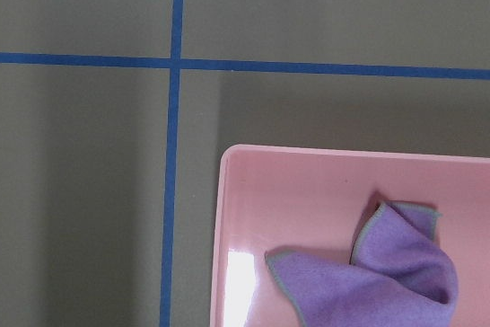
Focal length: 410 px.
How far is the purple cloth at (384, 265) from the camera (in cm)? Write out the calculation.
Actual size ≈ 16.0 cm
Opposite edges: (267, 265), (452, 265)
Size in the image = 452 - 267 = 185 px
Distance from the camera = focal length · actual size / size in the image = 410 · 16.0 / 185 = 35.5 cm
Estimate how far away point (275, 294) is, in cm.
40.6
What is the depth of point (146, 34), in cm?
41.3
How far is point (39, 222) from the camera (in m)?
0.407
